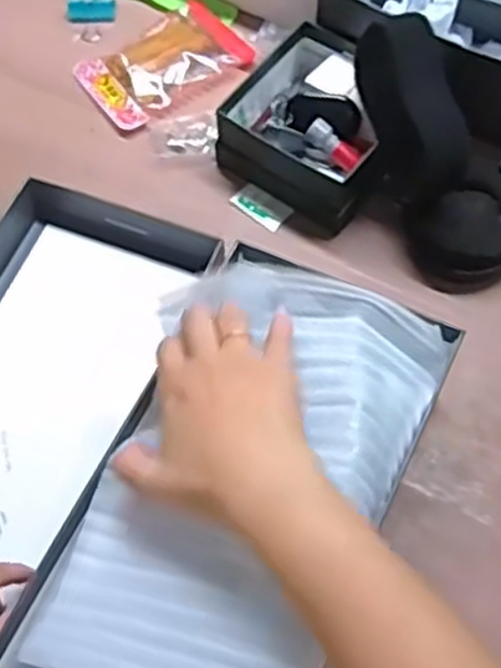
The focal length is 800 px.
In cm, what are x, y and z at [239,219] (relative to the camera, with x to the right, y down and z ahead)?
(-0.9, -8.8, 63.8)

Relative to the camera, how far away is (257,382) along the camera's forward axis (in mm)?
417

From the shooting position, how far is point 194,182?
656 millimetres

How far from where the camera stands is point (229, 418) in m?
0.394

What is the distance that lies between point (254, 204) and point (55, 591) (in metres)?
0.344

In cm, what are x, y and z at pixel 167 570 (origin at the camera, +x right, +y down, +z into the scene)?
(-4.6, 13.1, 43.1)

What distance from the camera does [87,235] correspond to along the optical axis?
2.099 ft

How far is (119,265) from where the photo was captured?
2.098 ft

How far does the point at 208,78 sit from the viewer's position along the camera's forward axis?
69.7 cm

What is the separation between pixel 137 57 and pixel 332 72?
177 mm

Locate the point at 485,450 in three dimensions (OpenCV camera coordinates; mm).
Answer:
(162, 82, 545)

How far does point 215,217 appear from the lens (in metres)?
0.640

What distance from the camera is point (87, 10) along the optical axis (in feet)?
2.420

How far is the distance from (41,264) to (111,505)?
250 mm

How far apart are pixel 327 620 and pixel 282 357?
156mm

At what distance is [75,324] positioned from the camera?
0.610m
